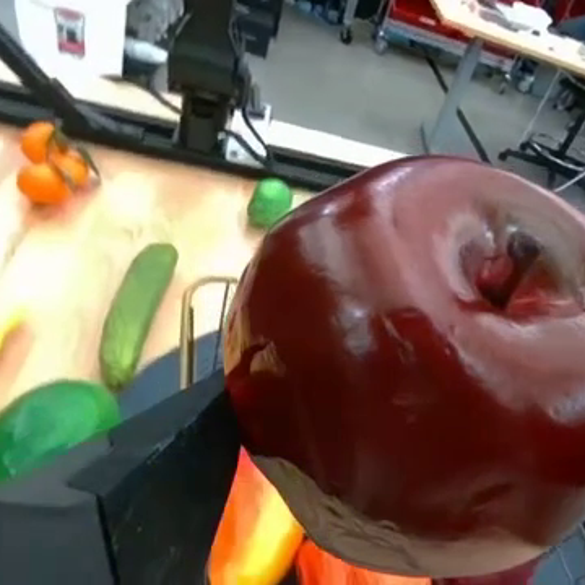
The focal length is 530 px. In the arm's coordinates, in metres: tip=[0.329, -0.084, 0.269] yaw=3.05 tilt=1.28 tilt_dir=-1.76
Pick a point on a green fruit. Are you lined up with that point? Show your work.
Green fruit: pixel (54, 416)
Spot straight below the gripper: (419, 384)
Gap right in the picture ≈ -0.137 m
Gap up in the picture ≈ 0.122 m, after correcting for the viewing angle (in raw pixels, the point is below the landing spot)
Picture right, in the arm's axes = (cos(yaw), sin(yaw)) = (cos(3.05), sin(3.05)) = (-0.996, 0.091)
Picture up, in the arm's axes = (-sin(yaw), cos(yaw)) = (-0.091, -0.996)
Move = gap right * picture right + gap up * picture up = -0.137 * (-0.996, 0.091) + 0.122 * (-0.091, -0.996) = (0.125, -0.134) m
Goal = tip + move = (0.329, -0.084) + (0.125, -0.134) = (0.454, -0.218) m
Distance to move = sqrt(0.125^2 + (-0.134)^2) = 0.183 m
Lined up (within 0.02 m)? 0.183 >= 0.02, so no
